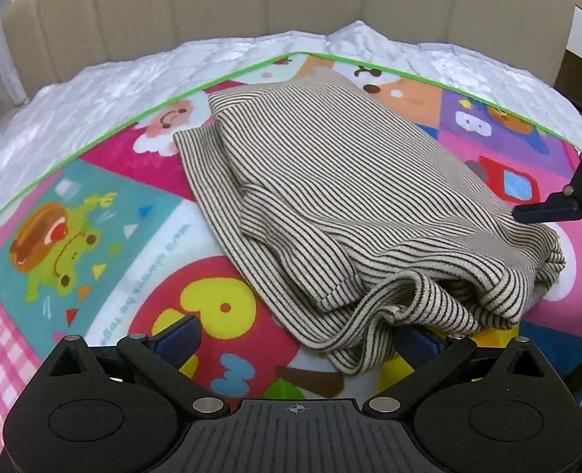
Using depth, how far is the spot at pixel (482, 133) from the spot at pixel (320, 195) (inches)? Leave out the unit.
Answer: 9
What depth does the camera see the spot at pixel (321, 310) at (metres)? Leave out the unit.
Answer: 0.17
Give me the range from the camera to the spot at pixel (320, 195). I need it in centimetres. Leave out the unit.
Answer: 20
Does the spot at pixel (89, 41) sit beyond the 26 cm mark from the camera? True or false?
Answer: True.
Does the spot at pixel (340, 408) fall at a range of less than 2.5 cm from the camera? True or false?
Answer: False.
